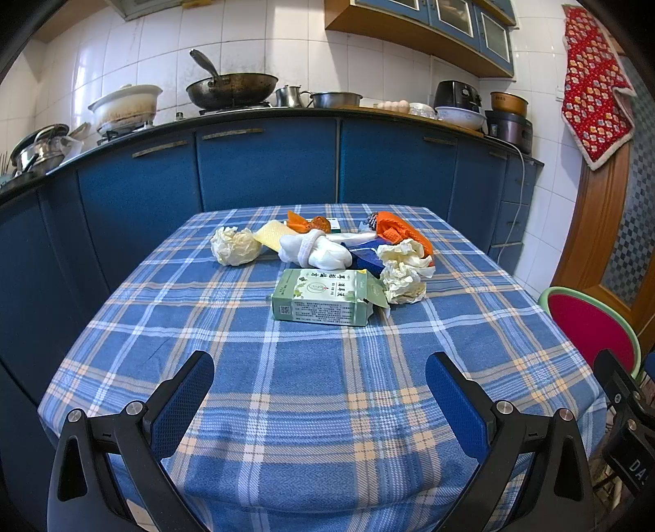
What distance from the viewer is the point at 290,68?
843 mm

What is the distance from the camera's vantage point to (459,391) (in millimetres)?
76

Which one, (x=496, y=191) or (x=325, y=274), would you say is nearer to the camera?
(x=325, y=274)

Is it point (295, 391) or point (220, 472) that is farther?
point (295, 391)

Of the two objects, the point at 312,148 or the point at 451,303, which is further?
the point at 312,148

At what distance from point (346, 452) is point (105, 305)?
1.090 ft

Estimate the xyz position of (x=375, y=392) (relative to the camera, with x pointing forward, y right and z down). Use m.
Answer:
(0.165, 0.038, 0.081)

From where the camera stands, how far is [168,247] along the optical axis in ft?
1.279

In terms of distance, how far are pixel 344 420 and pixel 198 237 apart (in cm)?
40.3

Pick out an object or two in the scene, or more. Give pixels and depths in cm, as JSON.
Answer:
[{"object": "plaid tablecloth", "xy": [307, 409], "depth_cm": 15.4}, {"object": "green cardboard carton", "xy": [326, 297], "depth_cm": 22.0}]

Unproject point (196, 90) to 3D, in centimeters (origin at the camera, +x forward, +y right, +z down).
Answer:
(56.0, -40.0, -60.1)

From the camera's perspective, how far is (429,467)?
0.364 ft

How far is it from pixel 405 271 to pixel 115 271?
0.784 metres

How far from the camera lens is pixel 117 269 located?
577mm

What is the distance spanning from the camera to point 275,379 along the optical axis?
176mm

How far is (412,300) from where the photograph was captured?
9.73 inches

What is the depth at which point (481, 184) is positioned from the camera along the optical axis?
2.813 ft

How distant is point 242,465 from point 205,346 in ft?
0.375
